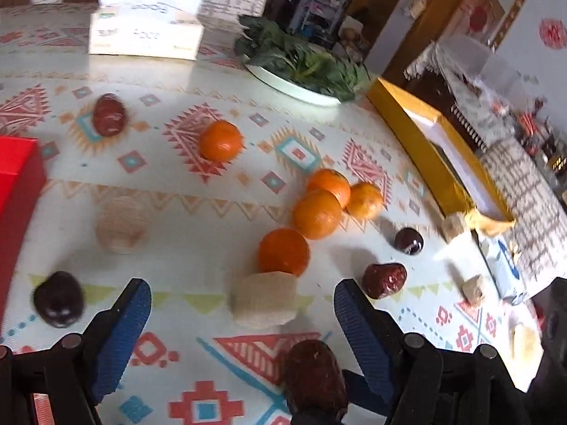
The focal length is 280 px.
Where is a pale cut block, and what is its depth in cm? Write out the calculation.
Pixel: (265, 298)
Opposite edges: (231, 301), (296, 300)
Apparent size = √((296 − 231)² + (301 − 300)²) = 65 px
Physical size ≈ 3.3 cm
Depth = focal length × physical size / apparent size = 280 × 3.3 / 65 = 14.2 cm
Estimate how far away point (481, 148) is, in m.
1.065
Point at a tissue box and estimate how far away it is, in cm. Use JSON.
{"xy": [145, 30], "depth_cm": 27.5}
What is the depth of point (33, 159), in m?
0.136
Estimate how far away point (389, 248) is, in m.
0.231
